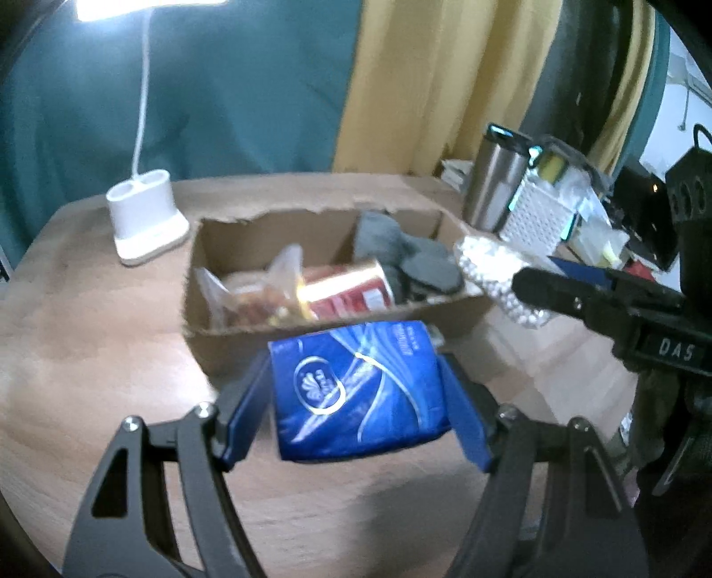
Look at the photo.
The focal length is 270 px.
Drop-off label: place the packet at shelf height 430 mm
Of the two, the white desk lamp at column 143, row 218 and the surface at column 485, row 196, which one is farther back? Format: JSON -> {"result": "surface at column 485, row 196"}
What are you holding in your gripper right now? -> A blue plastic-wrapped packet
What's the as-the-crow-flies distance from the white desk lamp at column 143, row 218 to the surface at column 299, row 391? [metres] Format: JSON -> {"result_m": 0.307}
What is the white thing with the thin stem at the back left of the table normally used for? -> Lighting up a desk
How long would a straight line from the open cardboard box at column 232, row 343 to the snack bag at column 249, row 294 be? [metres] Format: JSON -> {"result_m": 0.044}
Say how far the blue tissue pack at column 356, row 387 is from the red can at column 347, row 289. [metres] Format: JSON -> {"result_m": 0.088}
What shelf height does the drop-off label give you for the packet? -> The label gives a shelf height of 430 mm.
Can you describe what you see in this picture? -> A gripper holds a blue packet in front of an open cardboard box of items on a wooden table, with a lamp, a metal tumbler and curtains behind and another gripper on the right.
